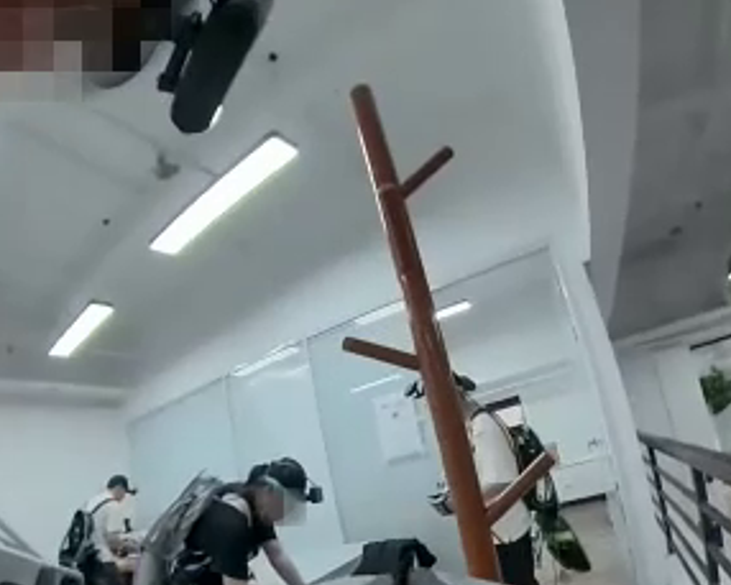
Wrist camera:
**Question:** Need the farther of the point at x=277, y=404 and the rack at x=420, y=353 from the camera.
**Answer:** The point at x=277, y=404

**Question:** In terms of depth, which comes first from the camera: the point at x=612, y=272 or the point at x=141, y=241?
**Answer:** The point at x=612, y=272

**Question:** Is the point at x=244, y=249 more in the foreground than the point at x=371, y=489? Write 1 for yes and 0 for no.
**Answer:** 0

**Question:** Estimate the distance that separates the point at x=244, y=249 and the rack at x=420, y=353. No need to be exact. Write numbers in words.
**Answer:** Three hundred thirty-nine centimetres

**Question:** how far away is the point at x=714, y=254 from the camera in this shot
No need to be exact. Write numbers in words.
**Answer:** Three hundred seventy-nine centimetres

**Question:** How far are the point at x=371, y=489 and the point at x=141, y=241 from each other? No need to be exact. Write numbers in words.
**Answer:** Three hundred one centimetres

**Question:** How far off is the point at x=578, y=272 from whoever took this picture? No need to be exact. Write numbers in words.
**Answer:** Two hundred twenty-six centimetres

